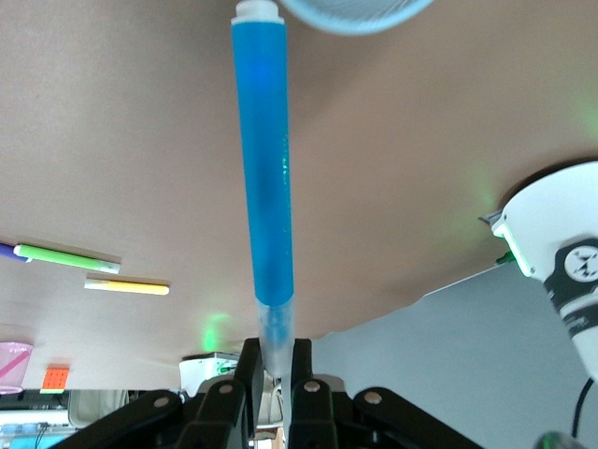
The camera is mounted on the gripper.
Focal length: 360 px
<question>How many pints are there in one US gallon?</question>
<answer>There are eight pints in one US gallon.</answer>
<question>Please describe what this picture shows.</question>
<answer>The picture shows a black robotic gripper in front of a pale surface with several colorful items on it, and part of a white robotic device is visible on the right.</answer>
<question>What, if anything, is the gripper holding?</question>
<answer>A blue, marker-like object.</answer>
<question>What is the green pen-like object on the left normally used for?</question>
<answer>Writing or drawing.</answer>
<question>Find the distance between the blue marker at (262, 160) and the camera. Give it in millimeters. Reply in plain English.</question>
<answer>Along the camera's viewing axis, the blue marker at (262, 160) is 99 mm out.</answer>
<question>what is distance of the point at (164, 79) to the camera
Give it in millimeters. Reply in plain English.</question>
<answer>Seen from the camera, the point at (164, 79) lies at a depth of 288 mm.</answer>
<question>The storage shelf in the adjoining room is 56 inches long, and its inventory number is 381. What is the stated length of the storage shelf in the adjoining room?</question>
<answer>56 inches.</answer>
